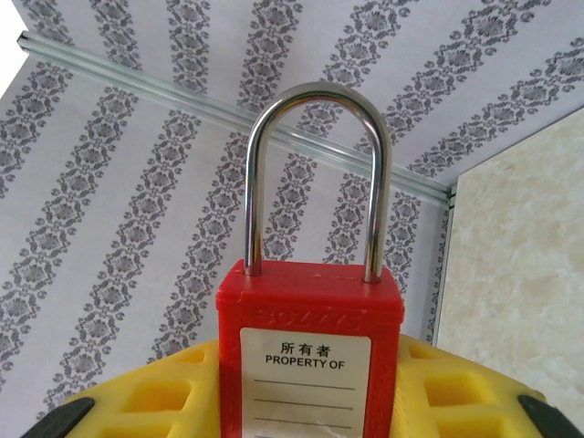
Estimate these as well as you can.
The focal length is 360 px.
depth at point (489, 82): 54.1 cm.
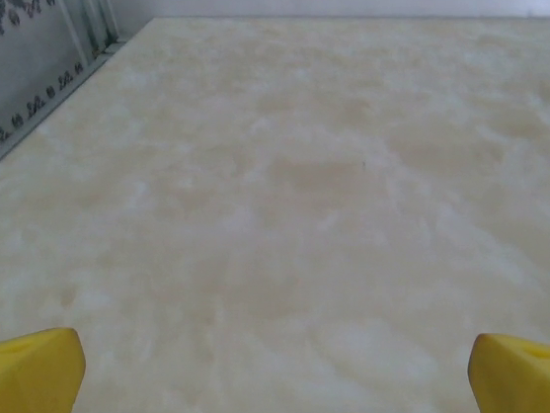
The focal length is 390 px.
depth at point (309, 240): 20.1 cm.
